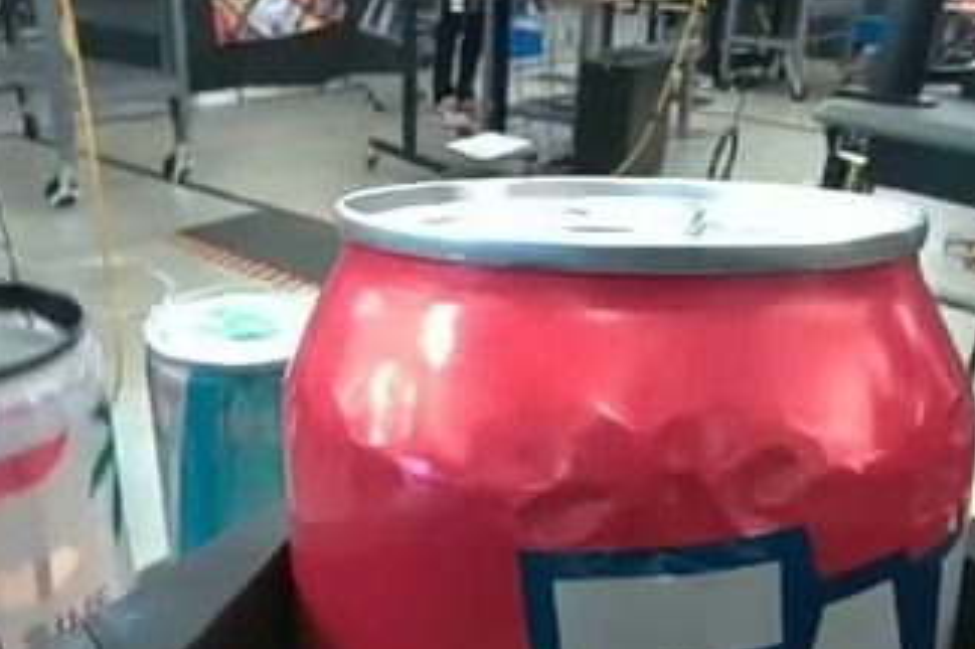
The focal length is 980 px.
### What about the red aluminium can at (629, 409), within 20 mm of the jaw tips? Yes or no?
no

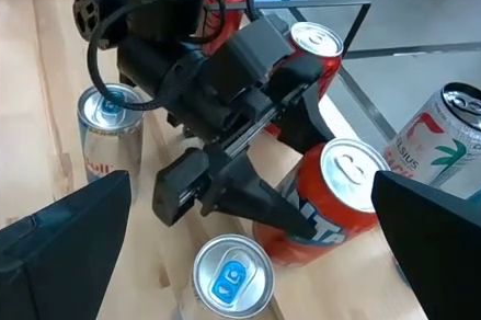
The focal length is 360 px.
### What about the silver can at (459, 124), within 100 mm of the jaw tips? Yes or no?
no

